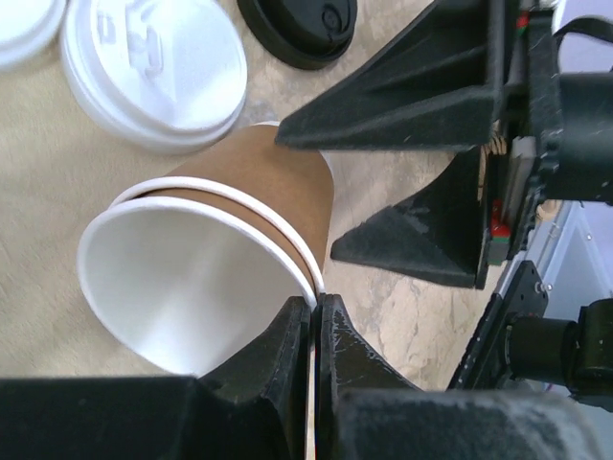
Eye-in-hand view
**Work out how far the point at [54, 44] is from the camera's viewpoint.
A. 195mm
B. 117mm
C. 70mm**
A

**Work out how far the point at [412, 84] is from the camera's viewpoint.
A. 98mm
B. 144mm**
B

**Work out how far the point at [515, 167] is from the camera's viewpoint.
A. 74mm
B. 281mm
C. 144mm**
C

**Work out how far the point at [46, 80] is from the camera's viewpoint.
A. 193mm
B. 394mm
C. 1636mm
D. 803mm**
A

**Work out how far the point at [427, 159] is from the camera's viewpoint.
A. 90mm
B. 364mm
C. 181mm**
B

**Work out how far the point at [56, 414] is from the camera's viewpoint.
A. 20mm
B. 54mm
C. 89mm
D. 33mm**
D

